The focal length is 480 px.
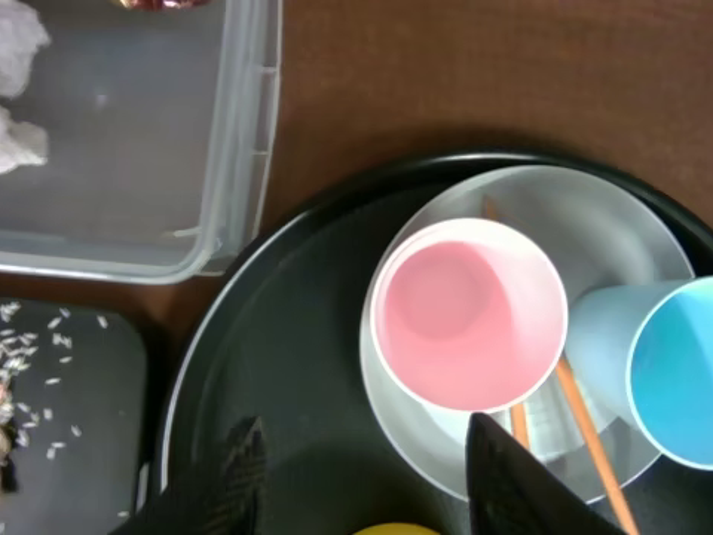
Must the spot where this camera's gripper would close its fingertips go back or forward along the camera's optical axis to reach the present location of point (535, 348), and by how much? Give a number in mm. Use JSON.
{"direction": "forward", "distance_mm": 115}

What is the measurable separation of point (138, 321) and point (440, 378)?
0.572 ft

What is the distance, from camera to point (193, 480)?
0.223 feet

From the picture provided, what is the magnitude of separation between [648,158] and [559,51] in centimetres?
8.2

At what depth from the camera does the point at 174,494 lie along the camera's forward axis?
6.5 cm

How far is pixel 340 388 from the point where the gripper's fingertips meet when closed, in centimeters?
18.6

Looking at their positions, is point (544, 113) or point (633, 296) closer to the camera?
point (633, 296)

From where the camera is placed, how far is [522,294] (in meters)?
0.228

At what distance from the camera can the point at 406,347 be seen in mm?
238

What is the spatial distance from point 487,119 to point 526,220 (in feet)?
0.208

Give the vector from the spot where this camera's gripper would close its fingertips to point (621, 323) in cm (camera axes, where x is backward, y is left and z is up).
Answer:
(-10.6, -11.1, 1.0)

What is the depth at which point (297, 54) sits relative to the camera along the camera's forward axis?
0.914 ft

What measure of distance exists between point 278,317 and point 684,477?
0.258m

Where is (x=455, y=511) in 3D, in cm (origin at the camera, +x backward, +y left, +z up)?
(-27.8, -5.8, -14.2)

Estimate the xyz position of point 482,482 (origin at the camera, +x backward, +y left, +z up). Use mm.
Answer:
(-82, -22, -37)

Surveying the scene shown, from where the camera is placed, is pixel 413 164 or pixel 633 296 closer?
pixel 633 296

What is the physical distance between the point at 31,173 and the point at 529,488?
305mm

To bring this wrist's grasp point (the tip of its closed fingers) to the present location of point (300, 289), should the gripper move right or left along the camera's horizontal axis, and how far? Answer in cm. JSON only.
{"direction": "left", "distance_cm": 3.3}

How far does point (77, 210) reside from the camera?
10.79 inches

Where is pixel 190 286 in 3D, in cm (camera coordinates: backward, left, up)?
(-27.9, 9.5, -1.1)

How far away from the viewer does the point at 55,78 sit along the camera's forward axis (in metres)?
0.272

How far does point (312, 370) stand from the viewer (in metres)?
0.277

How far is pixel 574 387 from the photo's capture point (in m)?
0.259

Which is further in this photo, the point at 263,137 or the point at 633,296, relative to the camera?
the point at 263,137

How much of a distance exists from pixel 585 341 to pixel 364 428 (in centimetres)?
13.0
